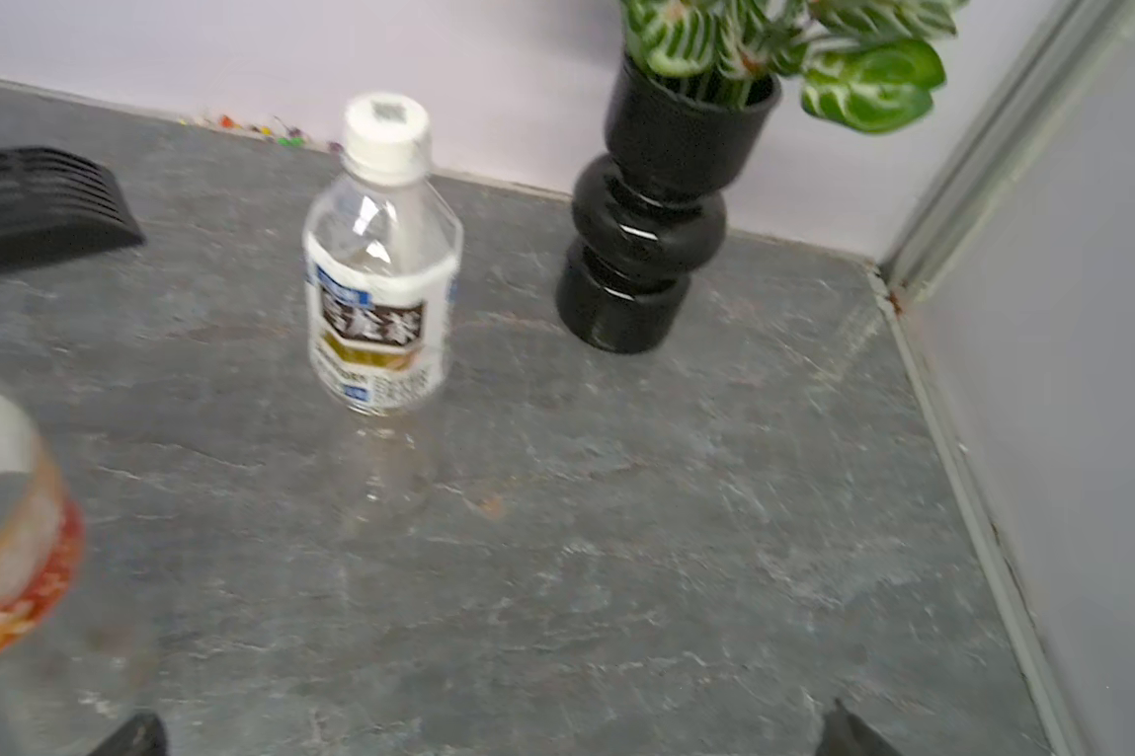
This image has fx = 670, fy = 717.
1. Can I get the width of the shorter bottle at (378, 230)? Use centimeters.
5.8 cm.
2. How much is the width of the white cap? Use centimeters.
2.9 cm.
